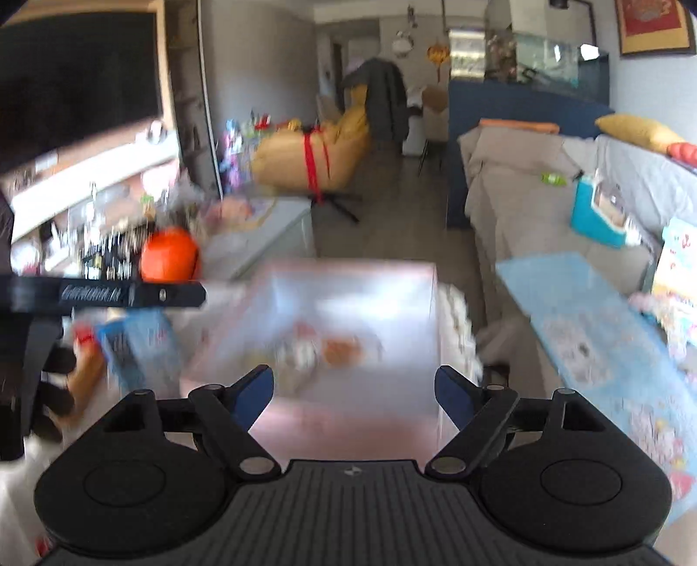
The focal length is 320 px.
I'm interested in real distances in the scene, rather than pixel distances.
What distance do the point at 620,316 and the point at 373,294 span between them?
0.468 meters

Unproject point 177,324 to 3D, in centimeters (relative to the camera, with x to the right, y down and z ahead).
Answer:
(-24.3, 4.1, 39.7)

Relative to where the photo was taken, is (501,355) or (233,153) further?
(233,153)

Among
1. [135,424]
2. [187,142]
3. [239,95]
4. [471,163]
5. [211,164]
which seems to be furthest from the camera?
[239,95]

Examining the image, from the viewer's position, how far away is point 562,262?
630 millimetres

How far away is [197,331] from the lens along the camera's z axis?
38.6cm

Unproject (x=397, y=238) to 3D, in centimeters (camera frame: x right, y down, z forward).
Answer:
(24.3, -32.5, 185.4)

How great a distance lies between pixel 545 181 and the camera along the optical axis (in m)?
1.171

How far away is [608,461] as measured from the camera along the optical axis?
4.5cm

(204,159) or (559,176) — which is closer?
(559,176)

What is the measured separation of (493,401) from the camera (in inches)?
3.27

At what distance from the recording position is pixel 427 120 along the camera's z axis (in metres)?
2.701

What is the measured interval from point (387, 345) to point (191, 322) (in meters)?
0.263

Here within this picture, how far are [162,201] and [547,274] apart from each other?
93.3 centimetres

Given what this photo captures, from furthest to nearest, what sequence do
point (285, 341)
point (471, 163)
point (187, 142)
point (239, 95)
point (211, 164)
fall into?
point (239, 95) > point (211, 164) > point (187, 142) > point (471, 163) > point (285, 341)

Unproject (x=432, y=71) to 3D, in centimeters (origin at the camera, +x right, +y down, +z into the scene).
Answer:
(123.3, -355.3, 418.4)

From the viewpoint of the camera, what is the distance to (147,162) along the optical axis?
6.133ft

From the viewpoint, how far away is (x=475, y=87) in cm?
137.1

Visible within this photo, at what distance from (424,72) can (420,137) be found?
1842 millimetres

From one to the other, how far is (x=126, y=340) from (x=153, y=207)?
543mm

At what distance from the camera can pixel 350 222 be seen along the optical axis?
2056 millimetres

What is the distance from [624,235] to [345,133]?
60.51 inches
